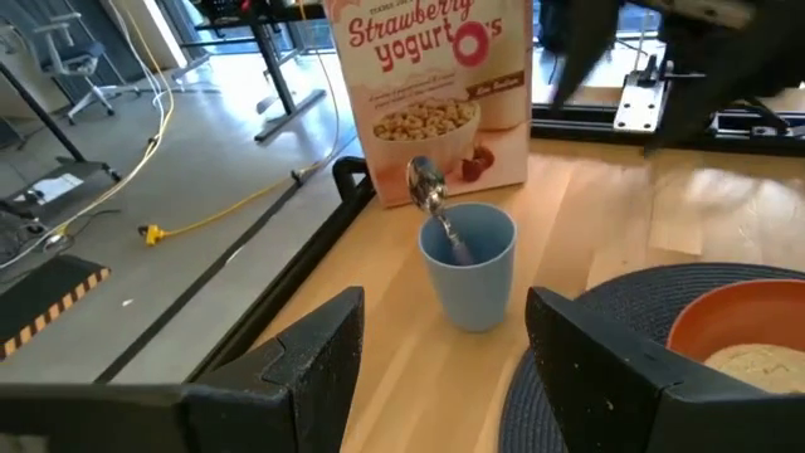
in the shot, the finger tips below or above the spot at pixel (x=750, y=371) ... above
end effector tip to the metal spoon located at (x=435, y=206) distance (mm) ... 240
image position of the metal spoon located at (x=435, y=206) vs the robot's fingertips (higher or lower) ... higher
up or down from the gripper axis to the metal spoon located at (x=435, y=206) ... down
